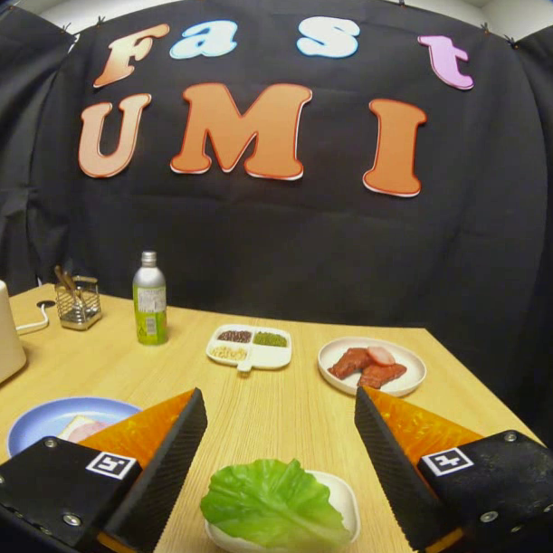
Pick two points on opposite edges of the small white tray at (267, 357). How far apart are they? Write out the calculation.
True size ≈ 15.6 cm
Edge pixels: (207, 344), (290, 354)
Size in the image = sqrt((290 - 207)^2 + (354 - 344)^2) = 84 px
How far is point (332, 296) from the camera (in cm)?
77.6
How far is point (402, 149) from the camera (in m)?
0.66
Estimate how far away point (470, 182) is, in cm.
65.8
